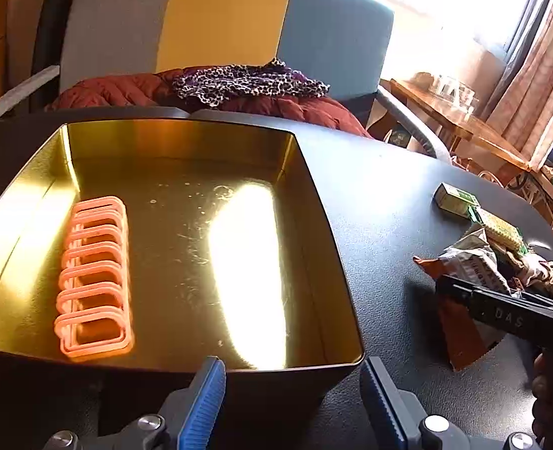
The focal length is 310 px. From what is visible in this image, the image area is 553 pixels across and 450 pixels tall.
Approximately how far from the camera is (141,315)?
7.83 inches

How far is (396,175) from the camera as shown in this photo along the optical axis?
46.5 centimetres

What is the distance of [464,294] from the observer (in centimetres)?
20.3

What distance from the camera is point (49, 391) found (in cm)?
14.3

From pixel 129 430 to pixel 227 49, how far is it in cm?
103.4

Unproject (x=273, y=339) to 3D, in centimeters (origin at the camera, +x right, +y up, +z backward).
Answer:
(-0.3, -7.9, -20.5)

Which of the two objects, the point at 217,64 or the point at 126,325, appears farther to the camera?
the point at 217,64

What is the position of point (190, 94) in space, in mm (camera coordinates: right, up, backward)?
(-198, 309, -660)

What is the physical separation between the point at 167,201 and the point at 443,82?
57.85 inches

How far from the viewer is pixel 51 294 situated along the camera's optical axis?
0.629 ft

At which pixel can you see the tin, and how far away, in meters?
(329, 251), 0.216 meters

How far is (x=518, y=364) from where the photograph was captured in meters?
0.230

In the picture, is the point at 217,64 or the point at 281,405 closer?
the point at 281,405

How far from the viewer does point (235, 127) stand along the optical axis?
33.3cm

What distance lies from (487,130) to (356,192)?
1.190 meters

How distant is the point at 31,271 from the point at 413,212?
17.39 inches

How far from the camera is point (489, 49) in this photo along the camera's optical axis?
1.129 metres

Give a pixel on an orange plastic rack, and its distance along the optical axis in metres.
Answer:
(97, 277), 0.187 metres

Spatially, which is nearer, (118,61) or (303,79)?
(303,79)

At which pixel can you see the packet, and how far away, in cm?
(474, 261), 22.6 cm
